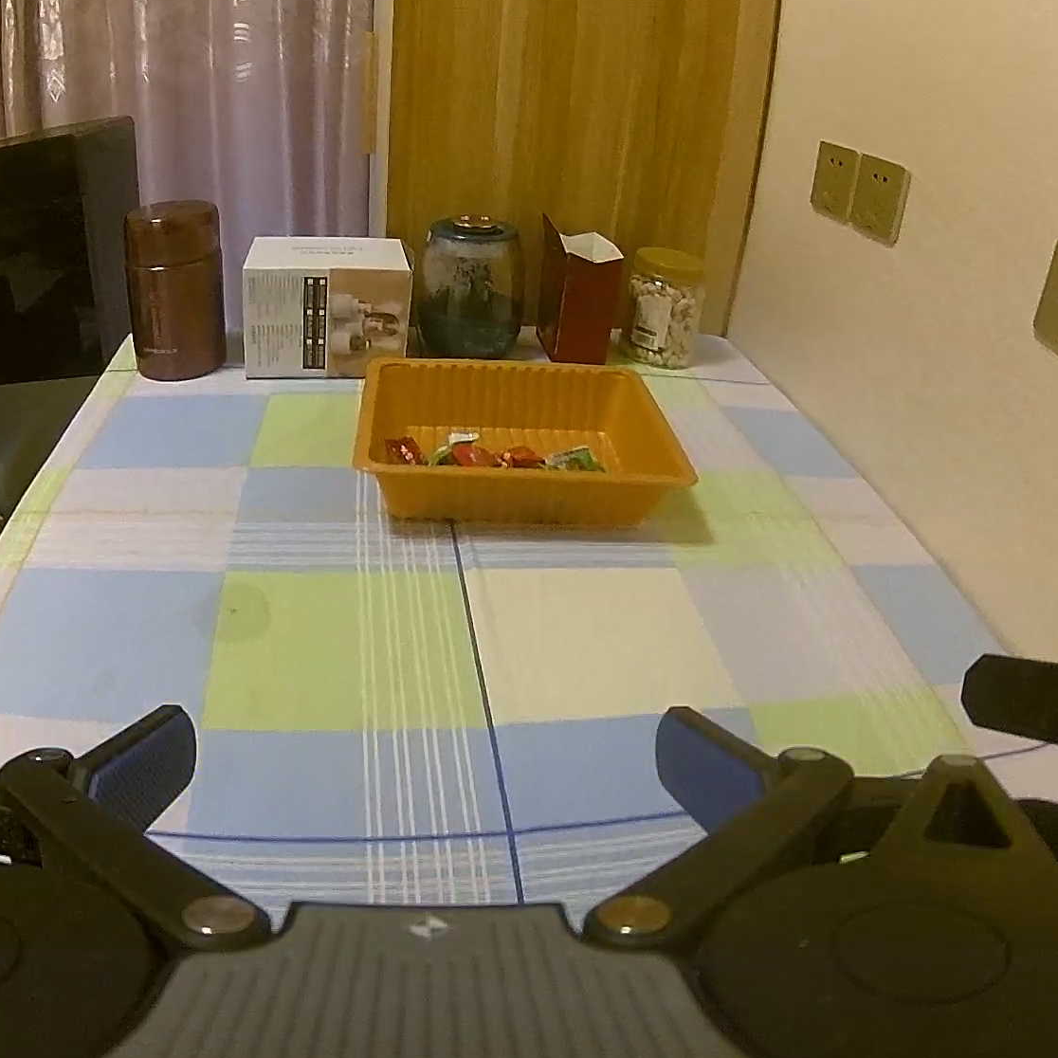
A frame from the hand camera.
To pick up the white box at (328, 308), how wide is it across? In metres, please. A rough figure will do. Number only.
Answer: 0.18
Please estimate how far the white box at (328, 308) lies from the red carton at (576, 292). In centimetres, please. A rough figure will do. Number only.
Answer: 28
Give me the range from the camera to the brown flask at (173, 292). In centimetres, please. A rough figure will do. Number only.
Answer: 70
